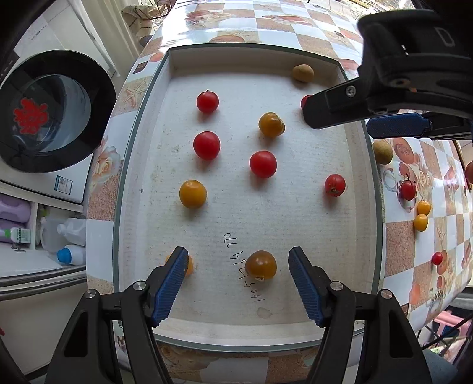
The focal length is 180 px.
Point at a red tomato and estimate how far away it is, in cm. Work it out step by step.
Position in the image: (206, 141)
Edges: (193, 145), (220, 145)
Size in the image = 220 - 193 = 27 px
True size ≈ 2.2 cm
Distance from the camera = focal length · true size / size in the image = 180 · 2.2 / 27 = 14.7 cm
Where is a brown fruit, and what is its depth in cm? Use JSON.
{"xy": [303, 72], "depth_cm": 15.8}
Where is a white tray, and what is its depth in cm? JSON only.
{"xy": [247, 215], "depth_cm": 14.5}
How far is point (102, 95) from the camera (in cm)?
33.9
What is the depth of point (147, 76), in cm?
18.0
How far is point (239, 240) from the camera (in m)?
0.141
